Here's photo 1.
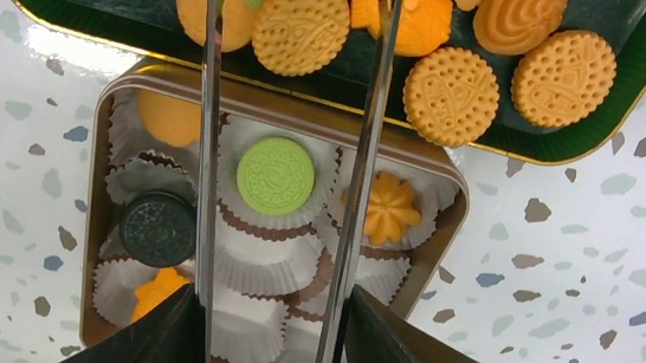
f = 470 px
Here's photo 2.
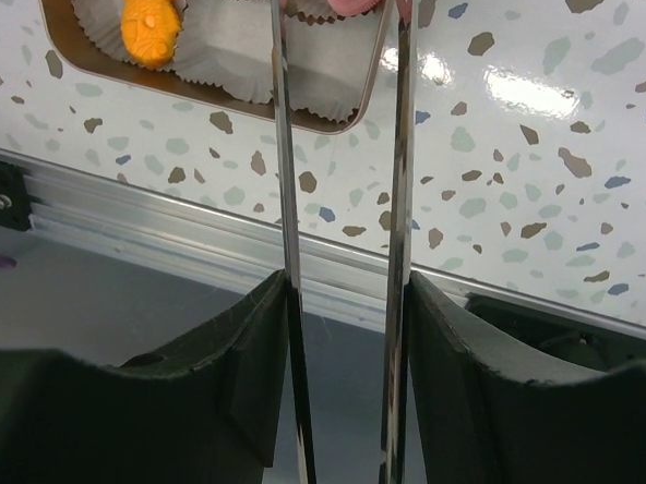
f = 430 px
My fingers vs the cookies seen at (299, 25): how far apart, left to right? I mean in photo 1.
12mm right or so.
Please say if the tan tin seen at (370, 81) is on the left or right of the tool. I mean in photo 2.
Right, judging by the image.
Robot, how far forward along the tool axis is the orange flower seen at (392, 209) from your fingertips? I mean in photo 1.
About 101mm along the axis.
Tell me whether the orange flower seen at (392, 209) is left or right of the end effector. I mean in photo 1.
Easy: right.
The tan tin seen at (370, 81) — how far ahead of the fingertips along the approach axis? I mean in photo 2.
It's 128mm.
